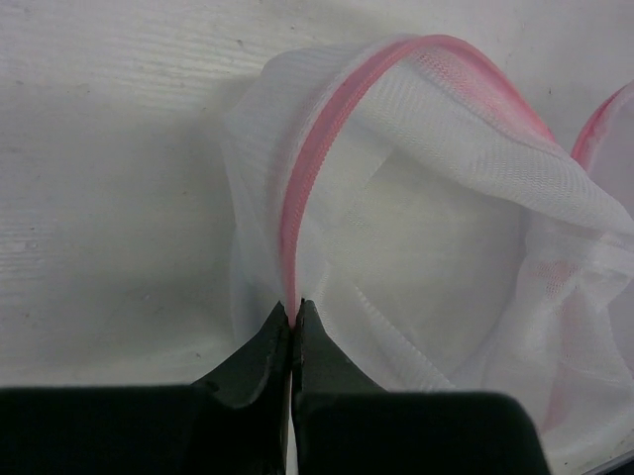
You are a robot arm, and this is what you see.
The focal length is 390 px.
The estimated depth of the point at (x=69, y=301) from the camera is 14 cm.
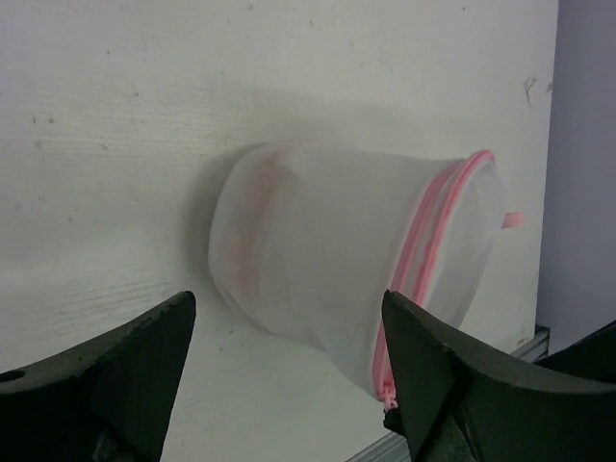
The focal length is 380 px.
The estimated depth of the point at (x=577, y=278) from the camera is 68 cm.
